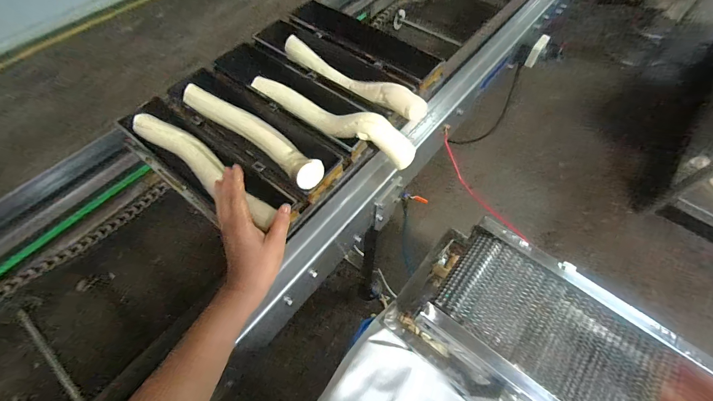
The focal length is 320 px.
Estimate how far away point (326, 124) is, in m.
0.571
